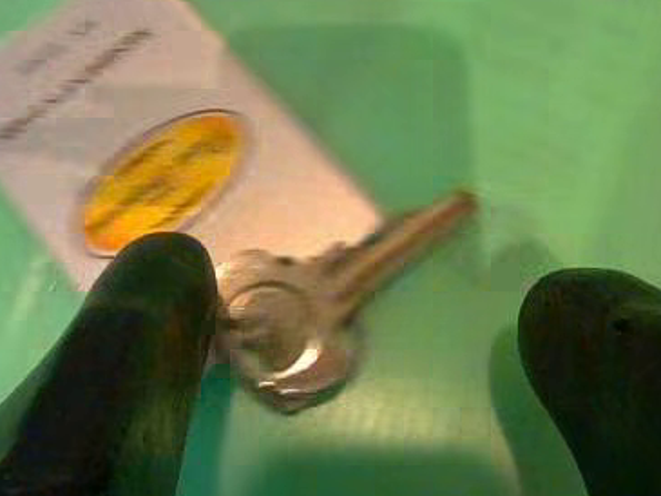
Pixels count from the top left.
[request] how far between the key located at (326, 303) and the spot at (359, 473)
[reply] 26 millimeters
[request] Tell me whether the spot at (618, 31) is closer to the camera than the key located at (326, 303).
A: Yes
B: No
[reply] B
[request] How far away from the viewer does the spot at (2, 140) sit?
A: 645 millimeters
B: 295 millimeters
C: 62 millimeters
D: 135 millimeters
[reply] D
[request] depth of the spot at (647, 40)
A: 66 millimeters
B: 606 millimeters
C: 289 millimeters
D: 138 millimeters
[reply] D
